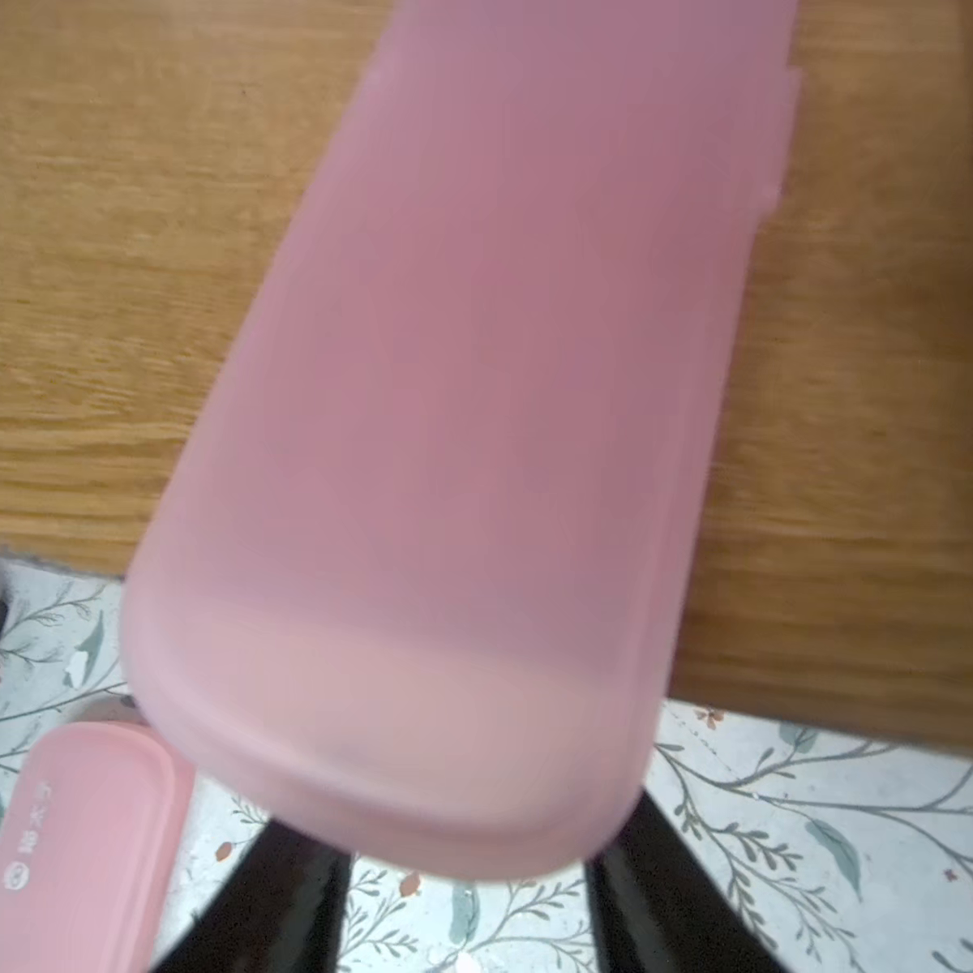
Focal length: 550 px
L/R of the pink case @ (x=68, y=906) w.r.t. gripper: Left
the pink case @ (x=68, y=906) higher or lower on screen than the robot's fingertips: Lower
